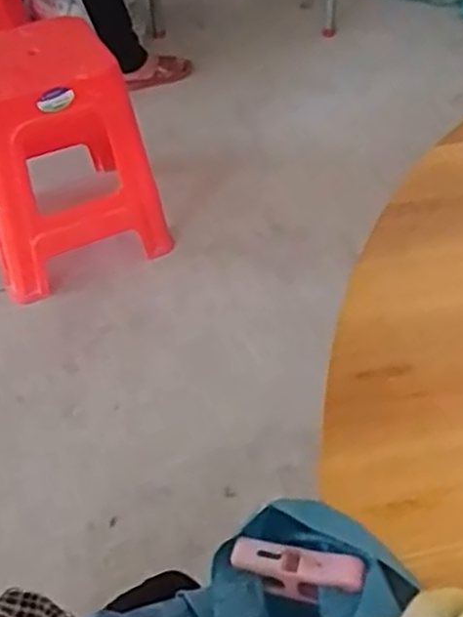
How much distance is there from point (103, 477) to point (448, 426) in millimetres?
910

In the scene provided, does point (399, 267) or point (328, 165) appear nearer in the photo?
point (399, 267)

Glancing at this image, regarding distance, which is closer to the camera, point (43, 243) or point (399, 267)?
point (399, 267)

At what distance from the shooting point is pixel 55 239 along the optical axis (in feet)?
4.86

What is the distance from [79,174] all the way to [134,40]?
0.52 meters

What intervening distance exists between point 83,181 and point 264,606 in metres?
1.47

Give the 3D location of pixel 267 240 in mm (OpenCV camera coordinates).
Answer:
(76, -145, 1546)

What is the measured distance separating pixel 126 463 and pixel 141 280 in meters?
0.43

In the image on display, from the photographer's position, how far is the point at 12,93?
1.26 metres

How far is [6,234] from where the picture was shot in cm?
146.1

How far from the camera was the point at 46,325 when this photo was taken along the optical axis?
1509 mm

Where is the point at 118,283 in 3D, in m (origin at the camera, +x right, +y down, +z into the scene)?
(-0.240, -0.054, 1.557)

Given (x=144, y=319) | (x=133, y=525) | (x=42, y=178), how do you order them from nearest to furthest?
(x=133, y=525) < (x=144, y=319) < (x=42, y=178)

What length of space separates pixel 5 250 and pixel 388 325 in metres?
1.13

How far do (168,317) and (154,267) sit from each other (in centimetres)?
13.8

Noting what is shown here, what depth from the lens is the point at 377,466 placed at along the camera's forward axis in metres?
0.43

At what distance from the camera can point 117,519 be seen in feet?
4.02

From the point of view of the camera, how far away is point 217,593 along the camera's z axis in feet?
1.34

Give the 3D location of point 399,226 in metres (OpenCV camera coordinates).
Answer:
(0.133, -0.066, 0.575)

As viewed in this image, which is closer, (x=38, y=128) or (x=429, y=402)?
(x=429, y=402)

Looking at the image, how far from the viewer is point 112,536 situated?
48.16 inches

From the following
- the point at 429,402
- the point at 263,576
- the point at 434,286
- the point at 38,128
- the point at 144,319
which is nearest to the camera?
the point at 263,576

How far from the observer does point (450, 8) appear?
7.909ft
